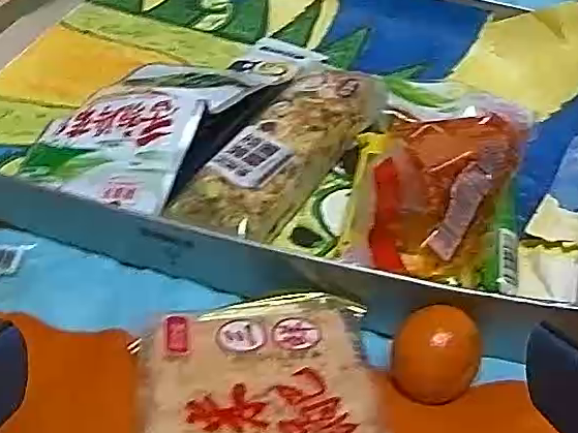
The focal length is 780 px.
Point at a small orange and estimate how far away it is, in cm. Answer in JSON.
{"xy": [436, 343], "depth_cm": 25.2}
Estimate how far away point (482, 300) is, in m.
0.263
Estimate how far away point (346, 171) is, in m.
0.382
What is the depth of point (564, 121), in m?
0.397
